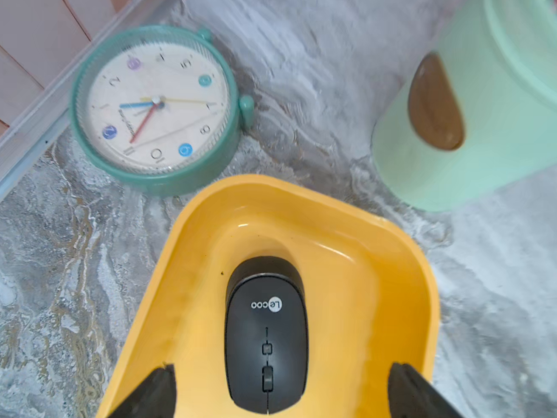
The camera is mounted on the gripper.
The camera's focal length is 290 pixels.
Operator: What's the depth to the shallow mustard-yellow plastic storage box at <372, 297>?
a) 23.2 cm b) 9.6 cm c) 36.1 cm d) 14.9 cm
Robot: a
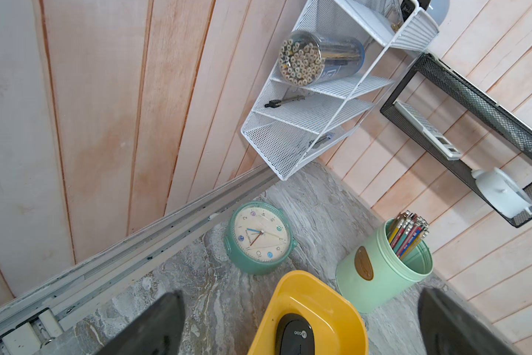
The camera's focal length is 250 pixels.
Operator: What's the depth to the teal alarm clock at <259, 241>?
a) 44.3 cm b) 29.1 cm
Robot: a
